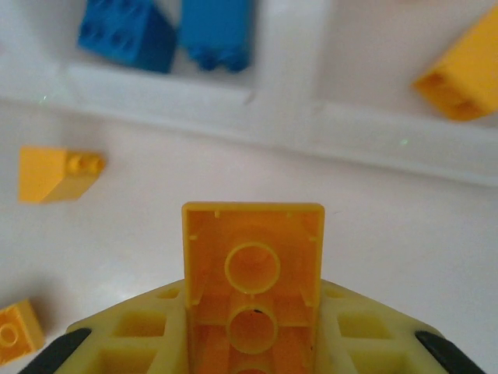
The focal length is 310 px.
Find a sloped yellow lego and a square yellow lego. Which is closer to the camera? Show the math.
Sloped yellow lego: at (54, 174), depth ≈ 16.5 cm
Square yellow lego: at (253, 255), depth ≈ 7.6 cm
Comparison: 7.6 < 16.5
Closer: square yellow lego
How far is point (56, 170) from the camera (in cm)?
16.5
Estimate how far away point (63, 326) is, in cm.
20.5
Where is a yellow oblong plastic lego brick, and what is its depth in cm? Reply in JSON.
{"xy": [461, 85], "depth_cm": 13.0}
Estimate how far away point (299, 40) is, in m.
0.096
